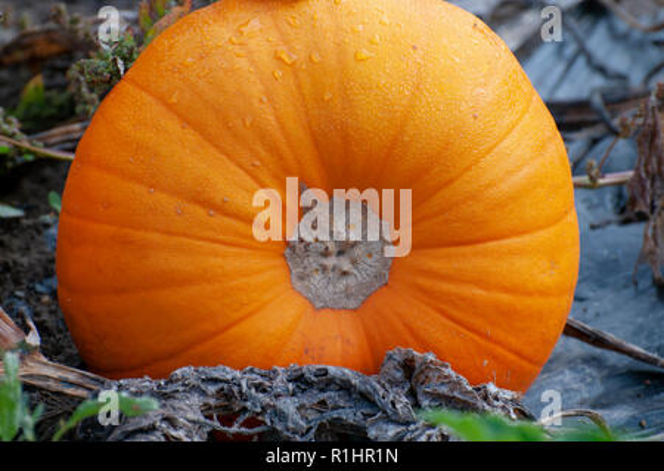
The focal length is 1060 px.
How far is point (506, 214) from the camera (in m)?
0.579
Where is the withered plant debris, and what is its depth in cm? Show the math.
Position in the image: (310, 402)
Opposite edges: (80, 433), (514, 393)
Span in the image = √((514 − 80)² + (433 − 393)²) = 436 px
True span ≈ 22.2 cm
Distance from the camera = focal length × true span ÷ span in the image = 1060 × 22.2 ÷ 436 = 54.0 cm
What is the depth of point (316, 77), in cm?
56.4
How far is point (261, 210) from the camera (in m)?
0.569
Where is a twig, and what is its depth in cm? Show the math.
Position in the image: (579, 414)
Opposite edges: (542, 418), (605, 421)
Span in the image = √((605 − 542)² + (421 − 418)²) = 63 px
True span ≈ 3.4 cm
Distance from the camera = focal length × true span ÷ span in the image = 1060 × 3.4 ÷ 63 = 57.2 cm
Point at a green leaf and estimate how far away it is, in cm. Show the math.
Position in the image: (511, 428)
Opposite edges: (421, 417), (620, 439)
Span in the image = √((620 − 421)² + (439 − 417)²) = 200 px
True span ≈ 8.1 cm
Distance from the camera = focal length × true span ÷ span in the image = 1060 × 8.1 ÷ 200 = 42.9 cm
